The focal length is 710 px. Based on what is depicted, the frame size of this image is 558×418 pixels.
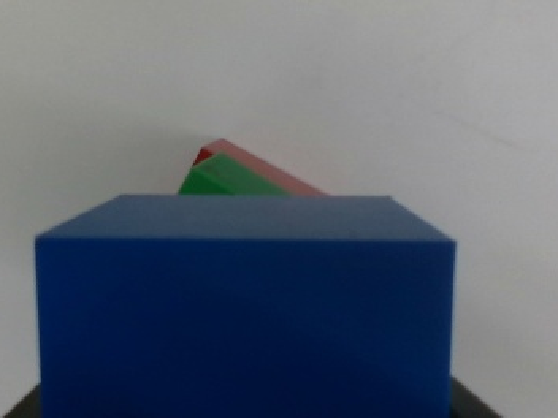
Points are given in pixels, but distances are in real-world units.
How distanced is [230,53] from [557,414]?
183 millimetres

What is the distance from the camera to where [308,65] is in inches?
10.27

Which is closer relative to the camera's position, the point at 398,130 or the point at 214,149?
the point at 214,149

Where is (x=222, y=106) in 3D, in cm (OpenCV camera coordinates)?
(-2.1, -3.7, 26.2)

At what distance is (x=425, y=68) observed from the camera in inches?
10.34

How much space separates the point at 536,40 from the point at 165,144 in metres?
0.135

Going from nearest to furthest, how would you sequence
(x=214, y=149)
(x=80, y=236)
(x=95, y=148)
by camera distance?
(x=80, y=236), (x=214, y=149), (x=95, y=148)

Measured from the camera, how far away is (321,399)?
0.294 ft

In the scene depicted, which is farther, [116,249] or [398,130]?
[398,130]

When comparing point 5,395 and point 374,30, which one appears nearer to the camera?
point 374,30

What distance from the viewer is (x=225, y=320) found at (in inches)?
3.45

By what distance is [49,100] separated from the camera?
26.2 centimetres

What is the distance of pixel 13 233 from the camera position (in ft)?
0.885

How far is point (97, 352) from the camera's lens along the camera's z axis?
0.087 metres

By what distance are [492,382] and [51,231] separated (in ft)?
0.741

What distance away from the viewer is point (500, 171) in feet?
0.875

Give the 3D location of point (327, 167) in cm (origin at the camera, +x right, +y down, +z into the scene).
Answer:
(1.8, -1.5, 26.6)

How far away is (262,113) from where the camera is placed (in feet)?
0.862

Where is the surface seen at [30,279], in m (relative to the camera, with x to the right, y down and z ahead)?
(-0.097, 0.028, 0.273)

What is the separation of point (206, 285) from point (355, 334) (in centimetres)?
1.9

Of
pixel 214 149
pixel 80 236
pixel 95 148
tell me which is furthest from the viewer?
pixel 95 148
